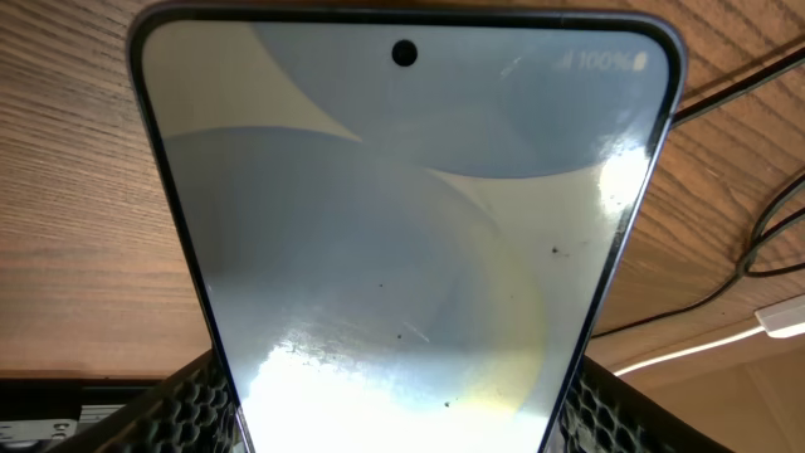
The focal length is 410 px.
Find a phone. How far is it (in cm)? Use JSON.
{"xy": [406, 151], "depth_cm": 6.2}
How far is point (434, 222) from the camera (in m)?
0.07
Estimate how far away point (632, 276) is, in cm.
28.9
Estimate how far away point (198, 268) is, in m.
0.07
